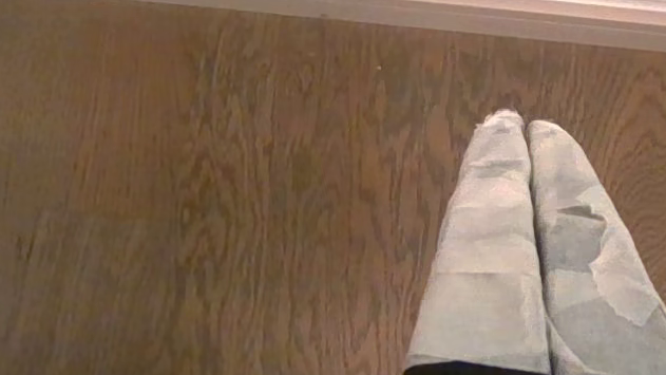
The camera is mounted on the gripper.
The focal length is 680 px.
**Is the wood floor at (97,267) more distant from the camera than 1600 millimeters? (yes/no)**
no

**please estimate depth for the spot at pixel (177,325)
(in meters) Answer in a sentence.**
Relative to the camera, the spot at pixel (177,325) sits at a depth of 0.668 meters.

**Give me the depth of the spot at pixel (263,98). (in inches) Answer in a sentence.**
From the lens, the spot at pixel (263,98) is about 27.5 inches away.

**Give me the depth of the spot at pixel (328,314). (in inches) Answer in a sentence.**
Along the camera's viewing axis, the spot at pixel (328,314) is 25.5 inches out.

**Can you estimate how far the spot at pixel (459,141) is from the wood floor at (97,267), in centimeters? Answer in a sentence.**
From the wood floor at (97,267) to the spot at pixel (459,141) it is 36.3 centimeters.

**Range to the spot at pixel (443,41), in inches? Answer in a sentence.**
From the viewpoint of this photo, the spot at pixel (443,41) is 26.9 inches away.

